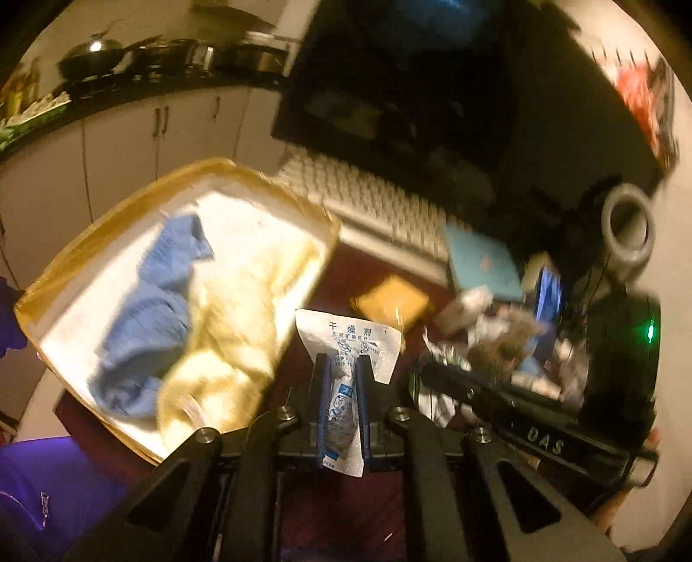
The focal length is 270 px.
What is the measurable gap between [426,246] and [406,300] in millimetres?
139

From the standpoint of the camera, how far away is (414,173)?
1.323ft

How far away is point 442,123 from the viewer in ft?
1.08

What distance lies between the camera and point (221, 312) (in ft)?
0.47

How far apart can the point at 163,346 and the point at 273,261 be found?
0.12m

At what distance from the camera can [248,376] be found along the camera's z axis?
0.13 metres

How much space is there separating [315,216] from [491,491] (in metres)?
0.31

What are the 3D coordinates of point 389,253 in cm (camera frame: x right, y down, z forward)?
(6.4, -5.2, 35.9)

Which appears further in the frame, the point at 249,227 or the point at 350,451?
the point at 249,227

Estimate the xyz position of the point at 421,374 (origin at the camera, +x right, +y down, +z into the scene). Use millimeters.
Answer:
(54, 58, 171)

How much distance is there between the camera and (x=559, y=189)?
13.47 inches

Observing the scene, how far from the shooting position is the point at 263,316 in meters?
0.15

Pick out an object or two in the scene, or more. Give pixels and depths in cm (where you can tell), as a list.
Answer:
- blue cloth (169, 281): 15.5 cm
- white desiccant packet (346, 342): 12.8 cm
- yellow-rimmed box (108, 216)
- cream plush (242, 303): 14.7 cm

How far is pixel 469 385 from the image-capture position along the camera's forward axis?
0.14 metres

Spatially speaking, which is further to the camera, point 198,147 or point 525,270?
point 198,147

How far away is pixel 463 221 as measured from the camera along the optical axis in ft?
1.46

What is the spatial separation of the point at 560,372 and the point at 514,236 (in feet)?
0.90

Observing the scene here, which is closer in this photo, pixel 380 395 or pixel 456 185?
pixel 380 395
